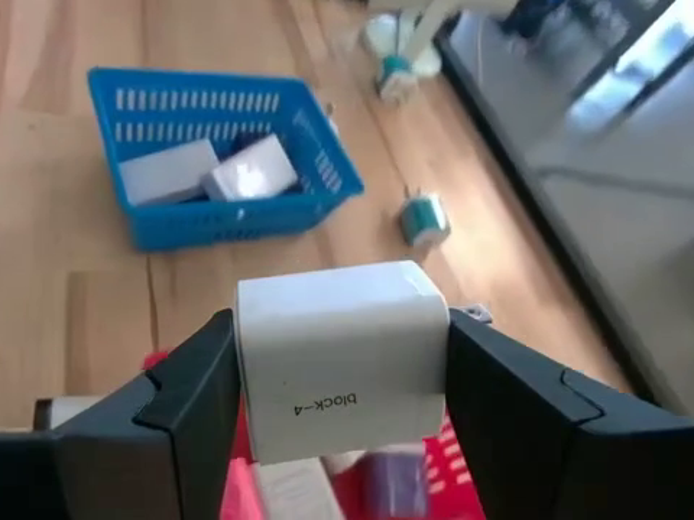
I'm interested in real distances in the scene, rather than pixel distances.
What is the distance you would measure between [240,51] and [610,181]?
2563 millimetres

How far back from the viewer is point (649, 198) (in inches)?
103.10

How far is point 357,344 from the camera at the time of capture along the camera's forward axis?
9.8cm

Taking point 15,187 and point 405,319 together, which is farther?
point 15,187

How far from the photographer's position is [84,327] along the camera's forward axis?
9.42 inches

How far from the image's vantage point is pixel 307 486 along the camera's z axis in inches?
8.56

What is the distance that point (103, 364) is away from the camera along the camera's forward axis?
233 millimetres

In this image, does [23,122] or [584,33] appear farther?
[584,33]

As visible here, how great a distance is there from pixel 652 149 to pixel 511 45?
107.3 centimetres

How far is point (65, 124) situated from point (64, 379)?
0.594 ft

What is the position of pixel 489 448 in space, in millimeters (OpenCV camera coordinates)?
(24, 33, 84)

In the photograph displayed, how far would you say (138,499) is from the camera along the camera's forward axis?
0.051 m

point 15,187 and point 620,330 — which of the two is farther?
point 620,330

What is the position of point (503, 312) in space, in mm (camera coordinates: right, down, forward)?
(124, 42, 390)

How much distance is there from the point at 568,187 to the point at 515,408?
2495mm

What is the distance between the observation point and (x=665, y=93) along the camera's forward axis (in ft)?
11.382

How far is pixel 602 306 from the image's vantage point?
0.427 metres

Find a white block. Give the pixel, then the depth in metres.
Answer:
(340,351), 0.097 metres
